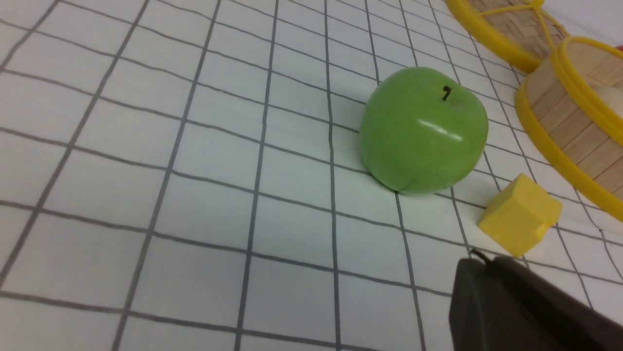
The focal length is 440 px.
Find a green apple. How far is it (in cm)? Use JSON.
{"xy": [425, 126], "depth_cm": 25.1}
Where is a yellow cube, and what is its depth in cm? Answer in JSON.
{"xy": [522, 212], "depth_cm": 28.4}
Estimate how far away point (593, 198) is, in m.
0.389
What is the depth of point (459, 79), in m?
0.443
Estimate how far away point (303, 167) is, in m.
0.272
